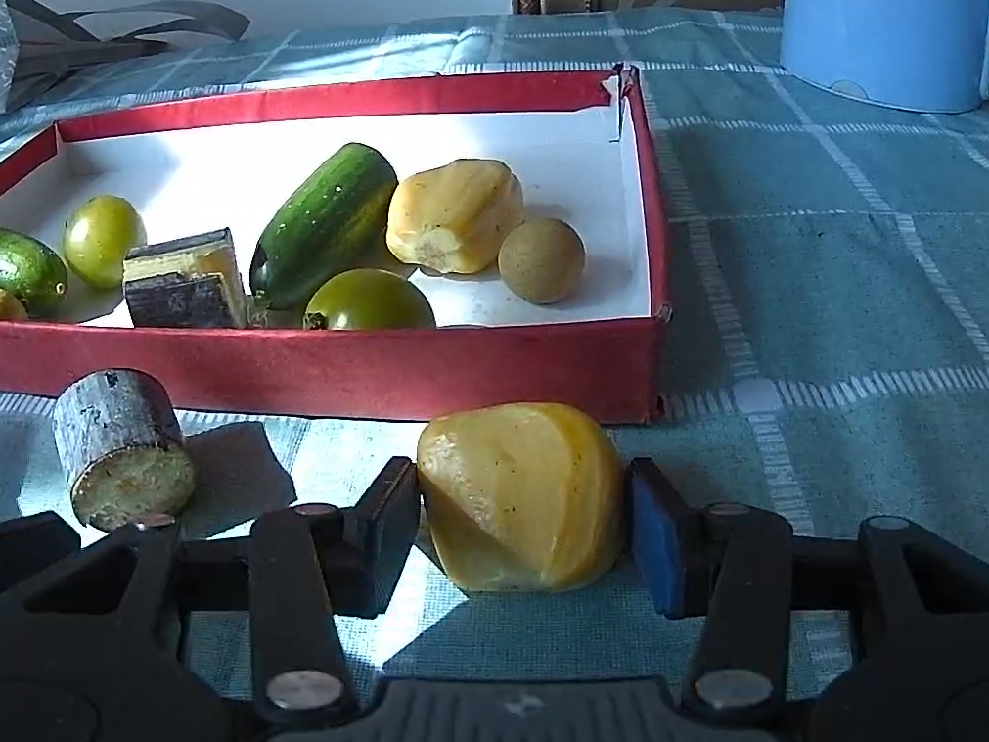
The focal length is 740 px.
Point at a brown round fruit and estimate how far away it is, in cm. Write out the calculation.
Position in the image: (542, 260)
Edge pixels: (512, 292), (574, 230)
Size in pixels = sqrt((574 - 512)^2 + (292 - 230)^2) = 88 px
True size: about 2.7 cm
Distance = focal length * true size / size in pixels = 740 * 2.7 / 88 = 22.7 cm
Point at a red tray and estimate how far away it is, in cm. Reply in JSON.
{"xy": [292, 368], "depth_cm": 18.3}
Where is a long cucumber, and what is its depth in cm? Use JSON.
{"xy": [322, 226], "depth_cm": 23.6}
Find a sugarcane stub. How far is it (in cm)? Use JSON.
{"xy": [121, 461], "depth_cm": 14.7}
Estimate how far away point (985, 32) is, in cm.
37.5
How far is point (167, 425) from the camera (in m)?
0.164
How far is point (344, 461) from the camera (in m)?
0.186
